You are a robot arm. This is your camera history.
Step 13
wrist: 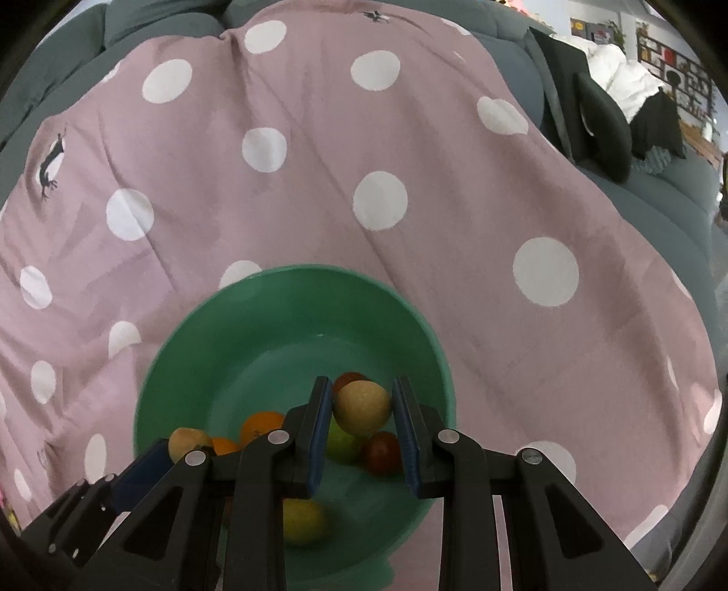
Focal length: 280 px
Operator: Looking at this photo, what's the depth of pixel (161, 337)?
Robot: 29.7 cm
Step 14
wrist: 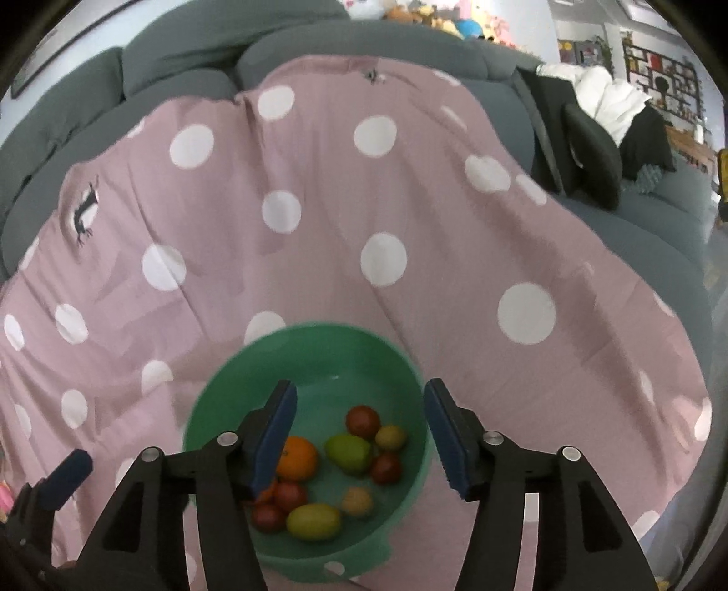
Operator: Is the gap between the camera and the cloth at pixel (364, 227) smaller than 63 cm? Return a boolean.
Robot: true
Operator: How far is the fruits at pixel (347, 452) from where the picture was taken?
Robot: 20.6 cm
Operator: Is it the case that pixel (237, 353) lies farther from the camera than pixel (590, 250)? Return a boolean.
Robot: false
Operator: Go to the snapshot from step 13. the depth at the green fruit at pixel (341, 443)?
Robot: 16.1 cm
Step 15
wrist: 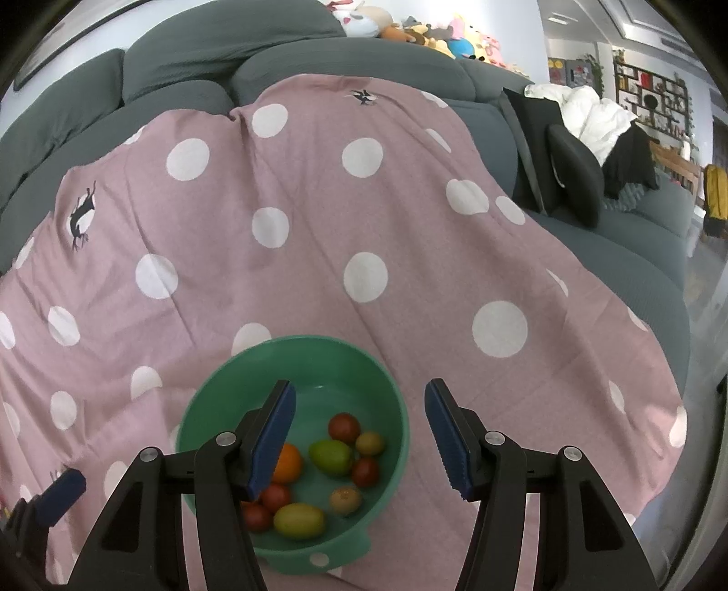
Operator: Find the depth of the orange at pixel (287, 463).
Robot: 21.6 cm
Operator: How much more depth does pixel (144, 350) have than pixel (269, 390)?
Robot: 5.0 cm
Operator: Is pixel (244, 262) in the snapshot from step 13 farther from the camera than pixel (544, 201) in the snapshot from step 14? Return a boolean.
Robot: false
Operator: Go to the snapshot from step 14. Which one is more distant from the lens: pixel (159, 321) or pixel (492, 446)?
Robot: pixel (159, 321)
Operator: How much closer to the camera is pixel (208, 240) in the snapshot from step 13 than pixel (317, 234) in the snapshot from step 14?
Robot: 8.1 cm
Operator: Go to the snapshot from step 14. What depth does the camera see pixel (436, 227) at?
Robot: 33.4 cm
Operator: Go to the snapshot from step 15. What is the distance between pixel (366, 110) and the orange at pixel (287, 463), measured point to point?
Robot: 52.3 cm
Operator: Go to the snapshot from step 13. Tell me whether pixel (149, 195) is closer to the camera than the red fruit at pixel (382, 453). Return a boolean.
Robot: false
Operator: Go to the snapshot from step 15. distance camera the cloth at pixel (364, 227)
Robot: 38.8 cm
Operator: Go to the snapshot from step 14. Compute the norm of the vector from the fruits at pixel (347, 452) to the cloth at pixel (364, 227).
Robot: 28.2 cm
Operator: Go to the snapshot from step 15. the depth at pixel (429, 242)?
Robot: 35.9 cm
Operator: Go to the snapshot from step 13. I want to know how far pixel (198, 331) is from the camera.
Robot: 19.1 cm
